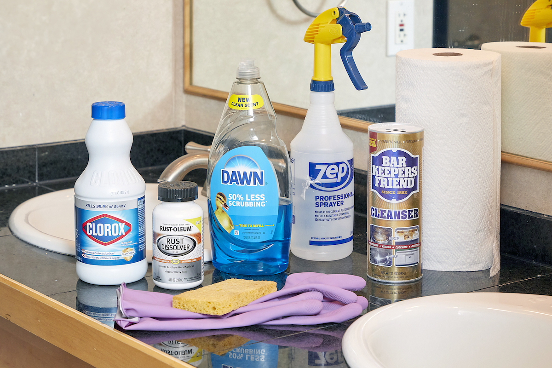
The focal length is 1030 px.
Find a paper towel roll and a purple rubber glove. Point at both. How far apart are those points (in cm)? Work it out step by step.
Paper towel roll: at (455, 152), depth ~ 126.5 cm
Purple rubber glove: at (262, 310), depth ~ 114.6 cm
Difference in the image plane ~ 29.5 cm
Depth difference = 126.5 - 114.6 = 11.9 cm
Distance = sqrt(difference in the image plane**2 + depth difference**2) = sqrt(29.5**2 + 11.9**2) = 31.8 cm
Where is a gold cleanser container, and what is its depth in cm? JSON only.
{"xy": [394, 202], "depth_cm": 123.5}
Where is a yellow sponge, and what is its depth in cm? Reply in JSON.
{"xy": [222, 296], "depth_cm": 115.3}
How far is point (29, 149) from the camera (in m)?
1.760
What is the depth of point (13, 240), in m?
1.429
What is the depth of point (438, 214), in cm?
128.3
